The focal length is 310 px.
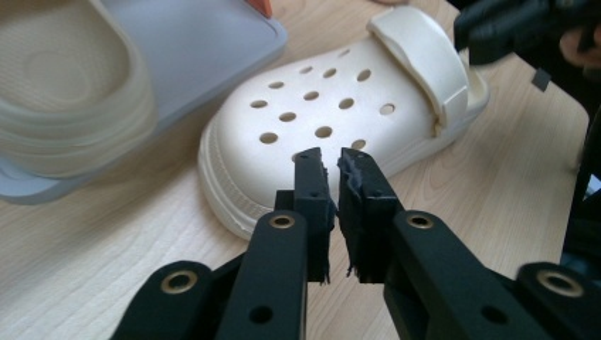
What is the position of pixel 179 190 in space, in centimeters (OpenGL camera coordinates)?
(-7.8, -1.3, -19.8)

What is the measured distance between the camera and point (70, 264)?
0.162 metres

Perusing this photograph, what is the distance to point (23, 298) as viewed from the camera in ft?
0.491

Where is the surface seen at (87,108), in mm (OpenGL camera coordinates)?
(-98, 28, -140)

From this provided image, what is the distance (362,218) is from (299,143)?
9.0 centimetres

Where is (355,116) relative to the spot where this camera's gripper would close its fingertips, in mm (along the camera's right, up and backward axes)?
(22, 33, -66)

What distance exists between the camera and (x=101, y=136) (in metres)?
0.150

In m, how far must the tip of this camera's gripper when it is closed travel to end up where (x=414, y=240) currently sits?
0.050

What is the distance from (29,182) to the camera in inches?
6.47

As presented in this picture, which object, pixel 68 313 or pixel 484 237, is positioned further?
pixel 484 237

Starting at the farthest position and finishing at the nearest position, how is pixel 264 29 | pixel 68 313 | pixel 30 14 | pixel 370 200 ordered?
pixel 264 29
pixel 30 14
pixel 68 313
pixel 370 200

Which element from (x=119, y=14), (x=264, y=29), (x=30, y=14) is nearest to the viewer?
(x=30, y=14)

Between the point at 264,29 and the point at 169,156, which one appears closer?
the point at 169,156

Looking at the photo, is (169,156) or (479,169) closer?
(169,156)

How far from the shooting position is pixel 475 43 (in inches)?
6.86

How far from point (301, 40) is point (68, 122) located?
22.5 cm

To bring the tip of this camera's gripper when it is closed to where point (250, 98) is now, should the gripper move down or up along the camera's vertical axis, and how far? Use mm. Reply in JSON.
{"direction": "up", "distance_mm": 42}

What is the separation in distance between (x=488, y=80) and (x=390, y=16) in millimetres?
247

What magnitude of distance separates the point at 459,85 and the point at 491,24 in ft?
0.118

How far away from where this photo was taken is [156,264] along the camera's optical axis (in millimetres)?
174

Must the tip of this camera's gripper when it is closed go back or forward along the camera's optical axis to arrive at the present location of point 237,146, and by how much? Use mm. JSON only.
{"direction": "forward", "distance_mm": 41}

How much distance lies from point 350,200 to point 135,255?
0.475 feet

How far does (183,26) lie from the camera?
0.253 m

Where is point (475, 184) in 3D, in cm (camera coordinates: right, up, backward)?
(16.1, -1.3, -28.2)

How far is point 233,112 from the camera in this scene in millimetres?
165

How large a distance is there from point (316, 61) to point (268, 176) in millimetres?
94

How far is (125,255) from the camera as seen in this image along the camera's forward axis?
6.74 inches
